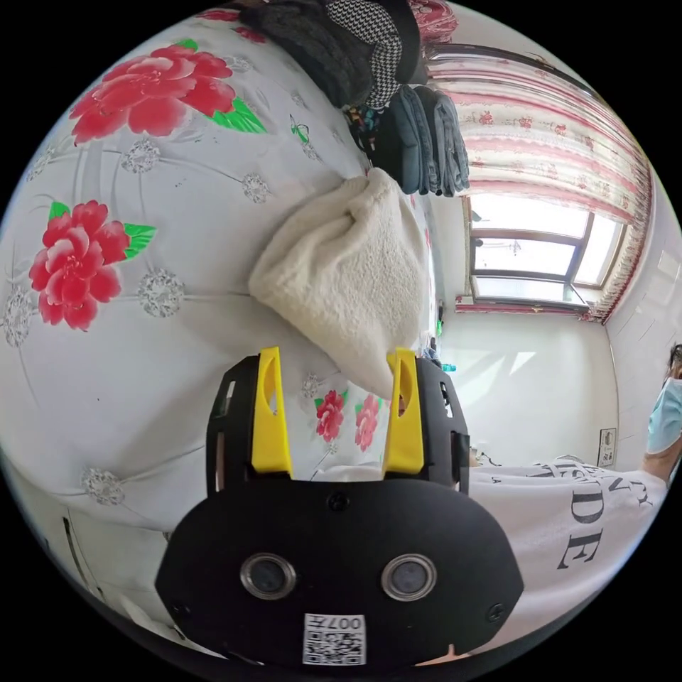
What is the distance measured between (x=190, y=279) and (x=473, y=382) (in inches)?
106.55

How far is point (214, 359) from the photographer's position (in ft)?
0.484

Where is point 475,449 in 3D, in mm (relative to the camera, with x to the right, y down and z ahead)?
(1442, 1109, 1743)

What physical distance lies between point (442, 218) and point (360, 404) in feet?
6.766

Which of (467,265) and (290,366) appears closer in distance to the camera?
(290,366)

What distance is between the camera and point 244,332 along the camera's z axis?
17.4 cm

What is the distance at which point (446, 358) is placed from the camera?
2482 millimetres

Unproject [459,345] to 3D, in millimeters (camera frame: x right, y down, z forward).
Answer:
(1571, -30, 2447)

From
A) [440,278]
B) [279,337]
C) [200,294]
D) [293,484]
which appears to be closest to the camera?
[293,484]

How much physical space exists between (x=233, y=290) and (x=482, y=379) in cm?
269.4

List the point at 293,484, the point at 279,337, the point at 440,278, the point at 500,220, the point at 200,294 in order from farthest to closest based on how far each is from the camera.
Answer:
the point at 440,278, the point at 500,220, the point at 279,337, the point at 200,294, the point at 293,484

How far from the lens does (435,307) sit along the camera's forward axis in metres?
2.090

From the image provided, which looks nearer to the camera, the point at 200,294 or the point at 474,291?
the point at 200,294

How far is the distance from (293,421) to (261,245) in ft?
0.656

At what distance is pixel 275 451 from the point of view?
65 mm

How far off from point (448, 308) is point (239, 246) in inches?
121.03

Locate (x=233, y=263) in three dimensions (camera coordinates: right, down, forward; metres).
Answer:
(-0.101, -0.077, 0.158)

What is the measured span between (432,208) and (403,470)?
7.182 feet

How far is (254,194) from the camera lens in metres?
0.162

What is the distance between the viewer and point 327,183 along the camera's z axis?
0.266 meters

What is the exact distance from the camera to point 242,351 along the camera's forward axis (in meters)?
0.171

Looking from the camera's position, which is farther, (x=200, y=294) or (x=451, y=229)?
(x=451, y=229)

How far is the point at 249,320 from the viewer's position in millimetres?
177
